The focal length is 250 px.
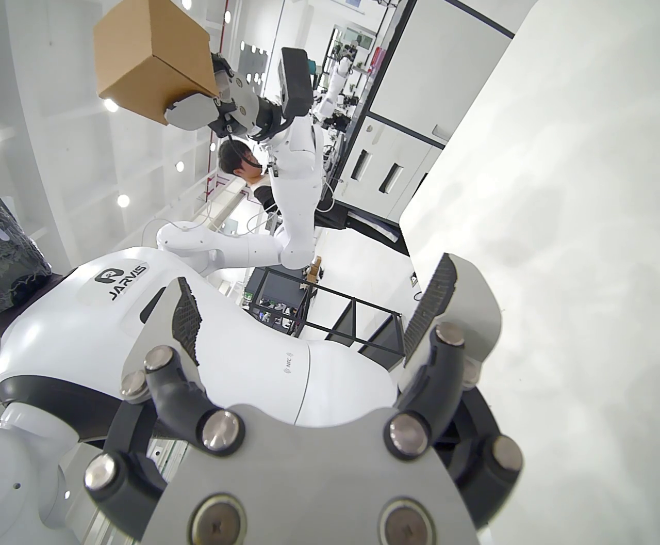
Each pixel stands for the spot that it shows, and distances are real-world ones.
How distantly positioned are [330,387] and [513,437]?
0.259 metres

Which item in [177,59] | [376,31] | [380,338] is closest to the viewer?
[177,59]

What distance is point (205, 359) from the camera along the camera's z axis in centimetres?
37.0

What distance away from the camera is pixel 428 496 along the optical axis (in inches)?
1.81

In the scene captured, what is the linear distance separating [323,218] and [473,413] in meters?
1.445

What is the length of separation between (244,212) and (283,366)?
621.6 centimetres

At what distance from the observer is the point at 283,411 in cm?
37.6

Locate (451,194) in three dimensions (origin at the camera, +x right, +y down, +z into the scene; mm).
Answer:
(301, -148, 541)

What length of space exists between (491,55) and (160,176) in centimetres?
607.8

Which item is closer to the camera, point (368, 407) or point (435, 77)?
point (368, 407)

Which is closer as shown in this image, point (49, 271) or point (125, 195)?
point (49, 271)

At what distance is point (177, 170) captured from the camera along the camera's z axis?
561.8cm

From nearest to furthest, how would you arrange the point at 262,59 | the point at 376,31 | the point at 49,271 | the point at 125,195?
the point at 49,271 → the point at 125,195 → the point at 376,31 → the point at 262,59

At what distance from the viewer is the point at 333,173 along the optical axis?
1.026 metres

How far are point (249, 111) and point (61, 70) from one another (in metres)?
4.757

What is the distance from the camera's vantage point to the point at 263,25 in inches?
212.74

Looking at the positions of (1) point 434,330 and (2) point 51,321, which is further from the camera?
(2) point 51,321

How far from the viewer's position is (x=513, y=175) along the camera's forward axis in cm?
38.8

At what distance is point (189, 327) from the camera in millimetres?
101

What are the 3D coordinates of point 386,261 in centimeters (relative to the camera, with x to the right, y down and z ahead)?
(79.0, 1.1, 287.2)

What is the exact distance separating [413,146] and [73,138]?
15.999 ft

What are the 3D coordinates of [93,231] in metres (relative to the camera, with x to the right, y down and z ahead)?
(-3.933, -0.494, 4.210)

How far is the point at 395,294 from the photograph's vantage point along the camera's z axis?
2.395 metres
